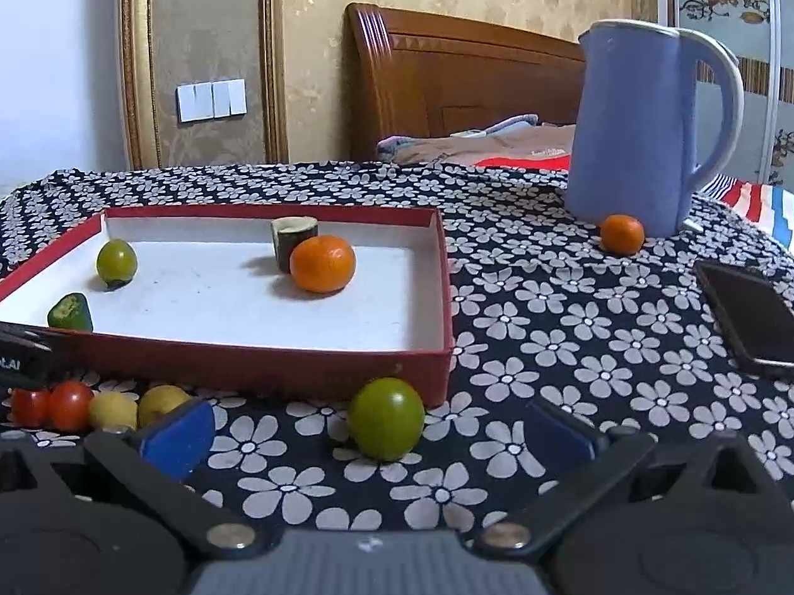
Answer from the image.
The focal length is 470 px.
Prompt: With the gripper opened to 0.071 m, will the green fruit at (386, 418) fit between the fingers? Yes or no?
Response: Yes.

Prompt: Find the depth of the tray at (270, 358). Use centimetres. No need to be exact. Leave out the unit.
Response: 22

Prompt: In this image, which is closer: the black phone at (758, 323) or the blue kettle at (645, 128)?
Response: black phone

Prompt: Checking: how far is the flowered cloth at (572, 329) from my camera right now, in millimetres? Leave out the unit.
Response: 281

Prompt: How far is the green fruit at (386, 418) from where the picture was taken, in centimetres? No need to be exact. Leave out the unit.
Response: 18

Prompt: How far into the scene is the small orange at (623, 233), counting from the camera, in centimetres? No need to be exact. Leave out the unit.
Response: 38

